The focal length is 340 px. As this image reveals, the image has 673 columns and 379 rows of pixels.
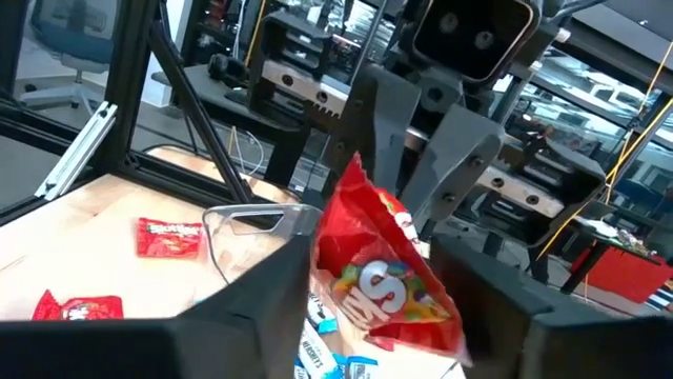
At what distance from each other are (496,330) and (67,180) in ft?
1.77

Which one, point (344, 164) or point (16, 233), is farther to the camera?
point (16, 233)

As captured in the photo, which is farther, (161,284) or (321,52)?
(161,284)

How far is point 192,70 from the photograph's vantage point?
1.07 meters

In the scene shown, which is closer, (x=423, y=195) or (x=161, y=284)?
(x=423, y=195)

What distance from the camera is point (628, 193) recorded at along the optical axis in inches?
151.44

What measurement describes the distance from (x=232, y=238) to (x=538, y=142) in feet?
1.43

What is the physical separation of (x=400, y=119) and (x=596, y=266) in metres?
4.33

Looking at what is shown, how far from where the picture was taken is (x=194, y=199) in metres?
0.54

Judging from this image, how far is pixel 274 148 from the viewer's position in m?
1.00

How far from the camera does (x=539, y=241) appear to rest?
185 millimetres

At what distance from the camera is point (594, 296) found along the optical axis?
3374 mm

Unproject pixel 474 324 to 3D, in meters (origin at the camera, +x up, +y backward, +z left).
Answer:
(-0.031, -0.077, -0.030)

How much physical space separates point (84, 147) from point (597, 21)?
13.345 ft

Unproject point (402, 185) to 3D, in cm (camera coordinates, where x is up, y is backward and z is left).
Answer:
(0.2, -13.3, -2.3)

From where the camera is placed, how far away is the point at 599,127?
11.632ft

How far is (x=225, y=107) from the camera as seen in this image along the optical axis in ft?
3.06

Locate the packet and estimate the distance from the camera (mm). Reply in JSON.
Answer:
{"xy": [384, 283], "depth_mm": 88}
